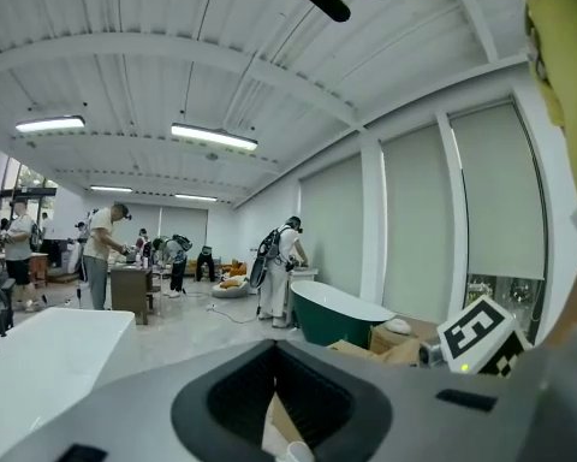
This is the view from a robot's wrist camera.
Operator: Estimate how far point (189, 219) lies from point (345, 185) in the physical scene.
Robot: 4.03 metres.
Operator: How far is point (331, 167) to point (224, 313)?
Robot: 2.98 metres.
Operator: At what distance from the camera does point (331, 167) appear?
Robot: 3.00 metres.
